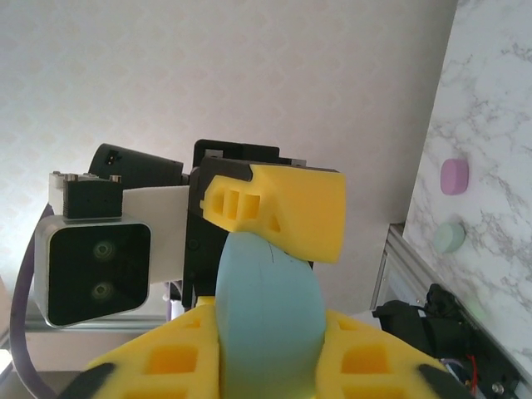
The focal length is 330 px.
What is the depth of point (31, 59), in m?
0.583
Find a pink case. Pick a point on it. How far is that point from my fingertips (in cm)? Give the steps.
Where the fingertips would meet: at (267, 326), depth ~ 9.3 cm
Pink case: at (453, 179), depth ~ 52.1 cm
Forward = object depth - fingertip depth = 52.1 - 9.3 = 42.8 cm
Right of the fingertips ~ 29.9 cm
Down from the fingertips ~ -7.2 cm
Straight-line distance = sqrt(forward**2 + right**2 + down**2) = sqrt(42.8**2 + 29.9**2 + (-7.2)**2) = 52.7 cm
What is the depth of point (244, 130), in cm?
67.1
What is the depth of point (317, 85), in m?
0.653
